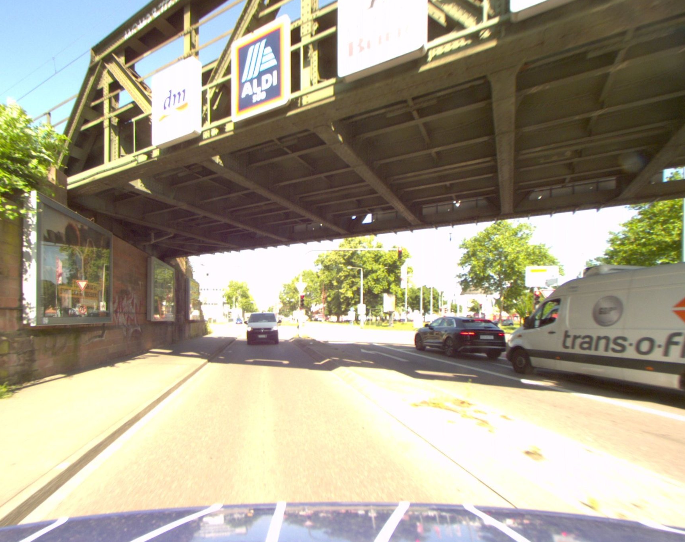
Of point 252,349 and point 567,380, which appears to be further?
point 252,349

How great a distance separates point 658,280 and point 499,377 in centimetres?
427

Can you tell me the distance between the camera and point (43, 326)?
6714 millimetres

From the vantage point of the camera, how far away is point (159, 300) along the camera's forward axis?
15560mm

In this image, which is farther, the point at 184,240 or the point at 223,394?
the point at 184,240

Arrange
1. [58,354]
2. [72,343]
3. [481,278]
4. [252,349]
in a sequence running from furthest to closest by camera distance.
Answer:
[481,278] > [252,349] > [72,343] > [58,354]

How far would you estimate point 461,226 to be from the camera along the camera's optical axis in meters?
14.6

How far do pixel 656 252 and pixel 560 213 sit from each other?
19486 millimetres

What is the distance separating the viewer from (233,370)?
421 inches

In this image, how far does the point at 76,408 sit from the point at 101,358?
532 cm

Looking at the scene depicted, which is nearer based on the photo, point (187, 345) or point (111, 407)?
point (111, 407)

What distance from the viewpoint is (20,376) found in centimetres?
621

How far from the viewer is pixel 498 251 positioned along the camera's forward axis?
47051 millimetres

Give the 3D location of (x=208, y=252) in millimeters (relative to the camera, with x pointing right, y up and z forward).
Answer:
(-7391, 1008, 19085)

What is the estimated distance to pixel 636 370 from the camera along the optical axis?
790 centimetres

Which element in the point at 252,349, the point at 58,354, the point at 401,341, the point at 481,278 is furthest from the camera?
the point at 481,278

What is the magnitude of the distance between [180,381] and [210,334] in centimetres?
2263

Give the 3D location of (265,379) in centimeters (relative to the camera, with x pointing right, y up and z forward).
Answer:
(-211, -288, 926)

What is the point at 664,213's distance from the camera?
2740cm

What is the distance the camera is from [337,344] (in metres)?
21.7

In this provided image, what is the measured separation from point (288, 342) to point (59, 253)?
1658 cm

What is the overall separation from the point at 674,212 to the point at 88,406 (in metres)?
33.0

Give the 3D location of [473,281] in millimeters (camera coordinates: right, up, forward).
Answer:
(16229, -1620, 51049)
